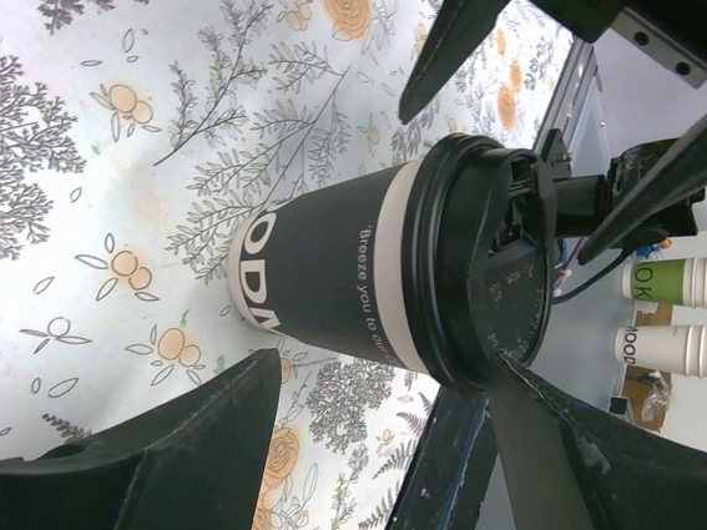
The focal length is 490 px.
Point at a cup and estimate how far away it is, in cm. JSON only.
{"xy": [413, 267], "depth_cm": 13.8}
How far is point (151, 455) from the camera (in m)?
0.07
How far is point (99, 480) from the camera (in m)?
0.06
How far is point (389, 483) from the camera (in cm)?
32.1
